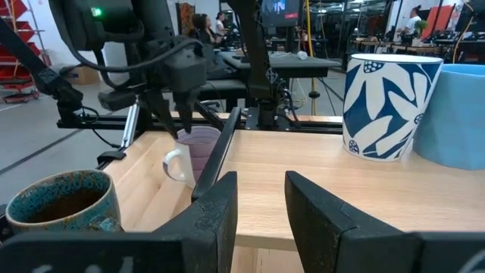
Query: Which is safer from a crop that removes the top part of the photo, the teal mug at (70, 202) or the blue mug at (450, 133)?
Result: the teal mug
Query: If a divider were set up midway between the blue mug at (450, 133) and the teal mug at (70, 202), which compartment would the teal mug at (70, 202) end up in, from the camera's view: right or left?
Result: left
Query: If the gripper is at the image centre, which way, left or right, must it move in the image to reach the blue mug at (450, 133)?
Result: right
